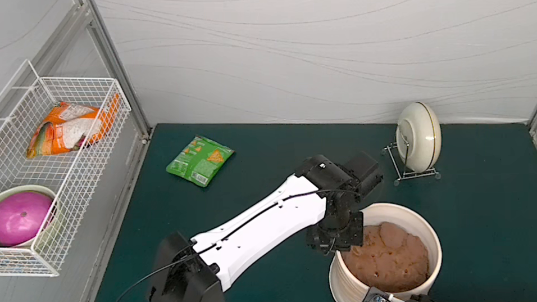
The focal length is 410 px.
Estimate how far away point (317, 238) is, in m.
0.730
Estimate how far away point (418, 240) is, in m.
0.868
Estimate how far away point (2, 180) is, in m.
0.680
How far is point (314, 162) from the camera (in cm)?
60.1
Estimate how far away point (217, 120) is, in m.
1.255
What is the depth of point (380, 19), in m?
0.996
